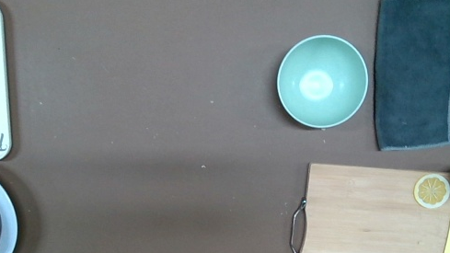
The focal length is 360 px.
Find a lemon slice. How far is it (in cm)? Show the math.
Position in the image: (432, 189)
Edges: (432, 174), (432, 208)
Span in pixels = 208 - 174 = 34 px
Real span: about 5.7 cm
Depth = focal length * real span / span in pixels = 360 * 5.7 / 34 = 60.4 cm
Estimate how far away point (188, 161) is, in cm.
60.2
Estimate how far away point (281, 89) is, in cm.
53.9
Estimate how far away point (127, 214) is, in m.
0.620
